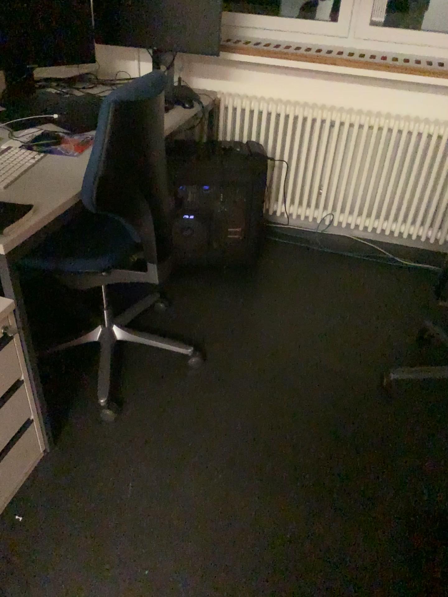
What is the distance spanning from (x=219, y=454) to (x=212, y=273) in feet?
3.63

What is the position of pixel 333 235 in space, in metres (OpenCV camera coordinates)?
(0.64, -0.33, 2.86)

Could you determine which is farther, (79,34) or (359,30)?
(359,30)

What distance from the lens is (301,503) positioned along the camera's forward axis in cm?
149

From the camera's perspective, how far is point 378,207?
2678 millimetres

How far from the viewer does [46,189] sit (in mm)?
1413

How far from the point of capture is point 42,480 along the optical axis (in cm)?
150

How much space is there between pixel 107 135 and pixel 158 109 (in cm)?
21

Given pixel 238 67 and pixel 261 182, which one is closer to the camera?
pixel 261 182

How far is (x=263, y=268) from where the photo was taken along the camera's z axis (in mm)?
2590

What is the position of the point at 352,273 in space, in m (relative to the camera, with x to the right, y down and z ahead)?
(0.68, -0.10, 2.59)

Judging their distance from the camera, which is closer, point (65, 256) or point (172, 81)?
point (65, 256)

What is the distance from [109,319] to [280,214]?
128cm

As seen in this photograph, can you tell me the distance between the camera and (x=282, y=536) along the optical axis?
1.40 m

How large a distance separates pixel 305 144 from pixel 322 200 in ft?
1.11

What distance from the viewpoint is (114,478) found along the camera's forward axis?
152 cm

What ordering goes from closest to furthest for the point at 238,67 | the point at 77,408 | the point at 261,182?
the point at 77,408
the point at 261,182
the point at 238,67

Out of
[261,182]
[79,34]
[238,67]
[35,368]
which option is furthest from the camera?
[238,67]

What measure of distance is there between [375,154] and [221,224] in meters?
0.87

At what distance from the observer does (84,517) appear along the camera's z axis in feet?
4.64

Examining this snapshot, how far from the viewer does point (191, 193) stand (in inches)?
93.3

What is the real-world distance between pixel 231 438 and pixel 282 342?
0.55 m

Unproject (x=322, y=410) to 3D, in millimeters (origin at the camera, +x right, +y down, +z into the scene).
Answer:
(360, 431, 1802)
